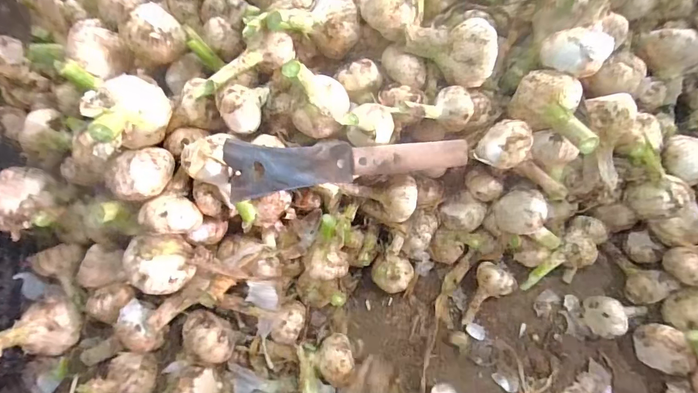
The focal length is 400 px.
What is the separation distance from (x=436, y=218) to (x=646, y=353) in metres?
0.271

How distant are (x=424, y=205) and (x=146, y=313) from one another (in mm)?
335

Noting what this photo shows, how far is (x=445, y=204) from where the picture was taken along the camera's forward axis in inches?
18.85

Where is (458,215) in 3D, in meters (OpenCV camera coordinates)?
(0.127, 0.022, 0.464)

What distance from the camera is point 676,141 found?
443 mm

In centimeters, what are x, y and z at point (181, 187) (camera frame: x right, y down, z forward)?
(-17.4, -0.9, 40.8)

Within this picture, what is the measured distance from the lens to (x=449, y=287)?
49.1cm

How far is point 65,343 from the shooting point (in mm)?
452

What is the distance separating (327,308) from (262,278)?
103 mm

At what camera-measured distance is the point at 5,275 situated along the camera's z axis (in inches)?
18.77

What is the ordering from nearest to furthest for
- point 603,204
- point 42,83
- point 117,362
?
1. point 117,362
2. point 603,204
3. point 42,83

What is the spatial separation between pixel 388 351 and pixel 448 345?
0.238ft

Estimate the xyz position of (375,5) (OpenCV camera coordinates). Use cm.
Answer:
(2.6, -19.1, 39.7)

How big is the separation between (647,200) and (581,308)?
0.142 metres

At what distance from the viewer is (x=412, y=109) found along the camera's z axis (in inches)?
15.49

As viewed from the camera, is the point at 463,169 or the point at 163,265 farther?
the point at 463,169

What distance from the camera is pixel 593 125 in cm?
41.5

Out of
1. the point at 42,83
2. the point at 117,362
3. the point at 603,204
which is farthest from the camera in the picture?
the point at 42,83

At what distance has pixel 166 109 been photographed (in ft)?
1.283

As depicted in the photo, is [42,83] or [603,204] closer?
[603,204]

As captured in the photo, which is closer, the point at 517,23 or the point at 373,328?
the point at 517,23

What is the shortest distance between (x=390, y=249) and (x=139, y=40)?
351 mm

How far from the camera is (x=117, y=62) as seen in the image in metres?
0.450
